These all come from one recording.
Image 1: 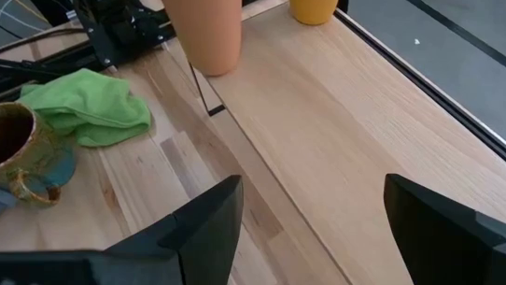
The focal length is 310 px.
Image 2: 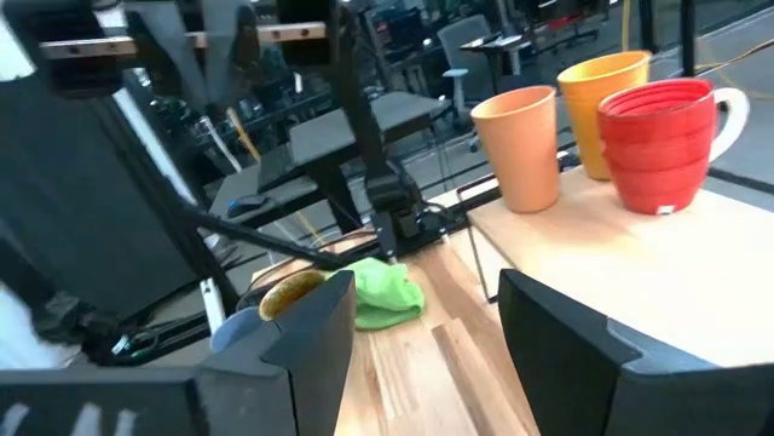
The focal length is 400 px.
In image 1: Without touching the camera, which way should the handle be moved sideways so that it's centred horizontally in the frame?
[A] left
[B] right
B
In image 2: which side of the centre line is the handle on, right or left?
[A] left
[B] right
B
